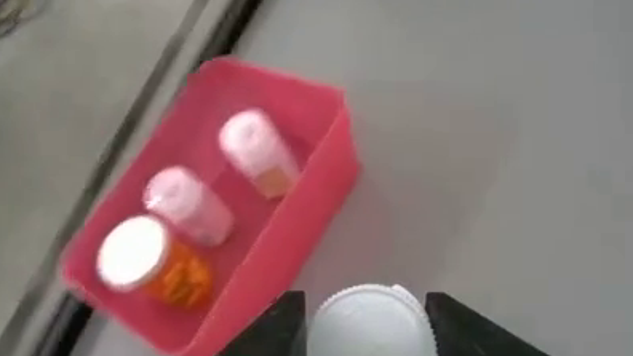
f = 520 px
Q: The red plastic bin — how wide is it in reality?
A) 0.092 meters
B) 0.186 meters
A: B
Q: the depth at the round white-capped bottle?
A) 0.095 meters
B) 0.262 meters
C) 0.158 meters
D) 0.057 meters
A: A
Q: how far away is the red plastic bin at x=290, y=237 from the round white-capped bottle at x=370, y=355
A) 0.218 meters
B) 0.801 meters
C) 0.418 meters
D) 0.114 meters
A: A
